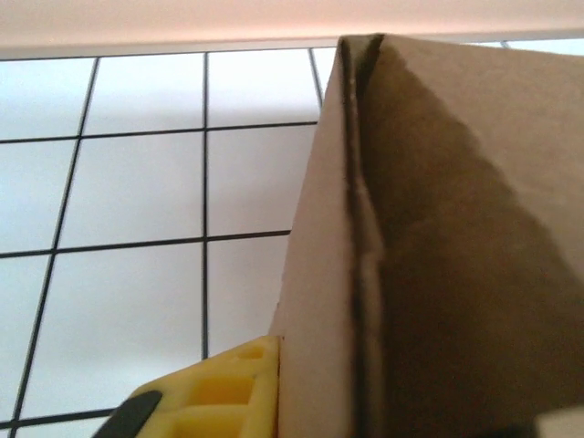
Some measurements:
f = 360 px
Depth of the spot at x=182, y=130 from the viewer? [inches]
About 11.5 in
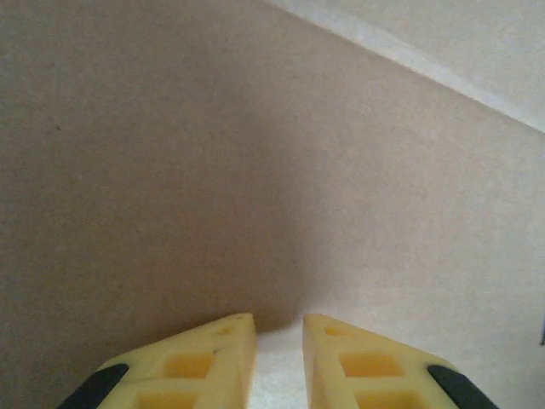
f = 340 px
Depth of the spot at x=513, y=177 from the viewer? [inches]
About 6.0 in
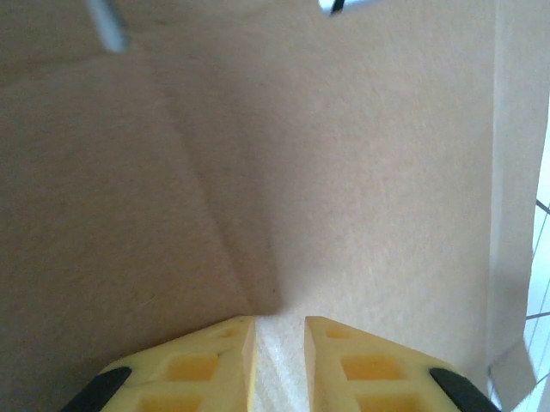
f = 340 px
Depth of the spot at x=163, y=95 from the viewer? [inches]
About 2.7 in
